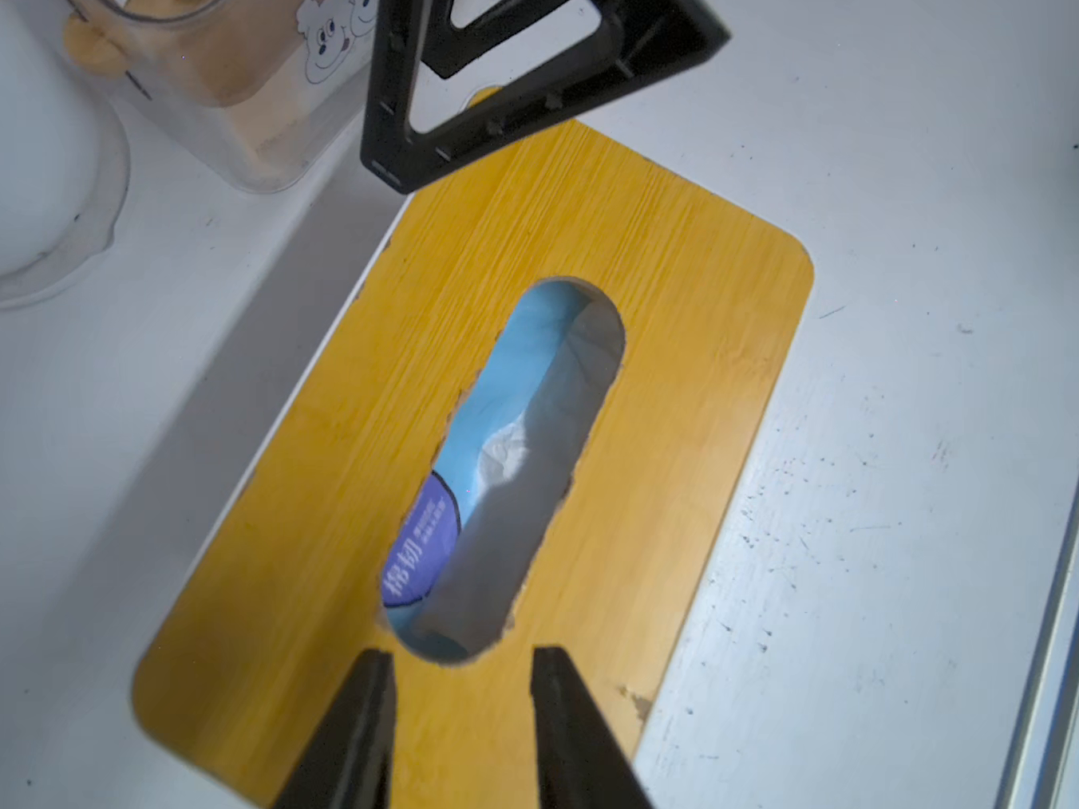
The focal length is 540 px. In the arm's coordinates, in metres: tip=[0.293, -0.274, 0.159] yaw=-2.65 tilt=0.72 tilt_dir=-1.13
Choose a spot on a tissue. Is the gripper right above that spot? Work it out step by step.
Tissue: at (503, 463)
Spot straight below the gripper: (455, 598)
Gap right in the image ≈ 0.016 m
Gap up in the image ≈ 0.040 m
Image right, in the arm's axes = (cos(yaw), sin(yaw)) = (cos(-2.65), sin(-2.65)) = (-0.882, -0.472)
Image up, in the arm's axes = (-sin(yaw), cos(yaw)) = (0.472, -0.882)
Move = gap right × image right + gap up × image up = 0.016 × (-0.882, -0.472) + 0.040 × (0.472, -0.882) = (0.005, -0.043) m
New position = tip + move = (0.293, -0.274) + (0.005, -0.043) = (0.298, -0.317) m
Length of the move = √(0.005² + (-0.043)²) = 0.043 m
Lined up (within 0.02 m)? 0.043 ≥ 0.02, so no
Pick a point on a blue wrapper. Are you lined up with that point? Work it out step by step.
Blue wrapper: at (510, 383)
Spot straight below the gripper: (455, 598)
Gap right in the image ≈ 0.019 m
Gap up in the image ≈ 0.066 m
Image right, in the arm's axes = (cos(yaw), sin(yaw)) = (cos(-2.65), sin(-2.65)) = (-0.882, -0.472)
Image up, in the arm's axes = (-sin(yaw), cos(yaw)) = (0.472, -0.882)
Move = gap right × image right + gap up × image up = 0.019 × (-0.882, -0.472) + 0.066 × (0.472, -0.882) = (0.014, -0.067) m
New position = tip + move = (0.293, -0.274) + (0.014, -0.067) = (0.307, -0.341) m
Length of the move = √(0.014² + (-0.067)²) = 0.068 m
Lined up (within 0.02 m)? 0.068 ≥ 0.02, so no
